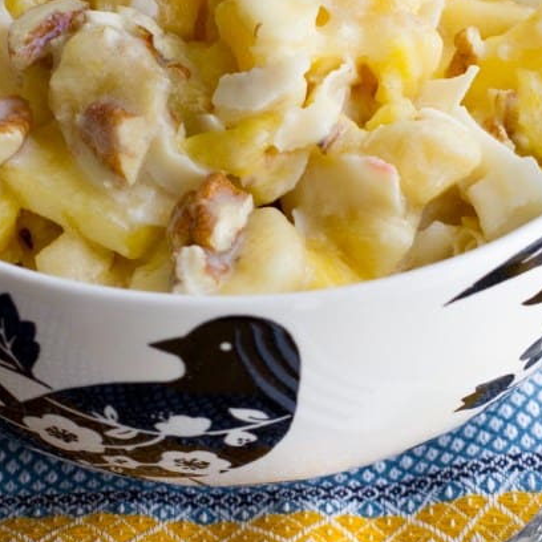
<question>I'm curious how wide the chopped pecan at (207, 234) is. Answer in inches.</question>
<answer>0.4 in</answer>
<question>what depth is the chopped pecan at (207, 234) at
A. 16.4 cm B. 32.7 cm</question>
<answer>B</answer>
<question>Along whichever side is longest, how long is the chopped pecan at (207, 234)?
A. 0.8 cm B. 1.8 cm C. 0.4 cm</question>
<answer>B</answer>
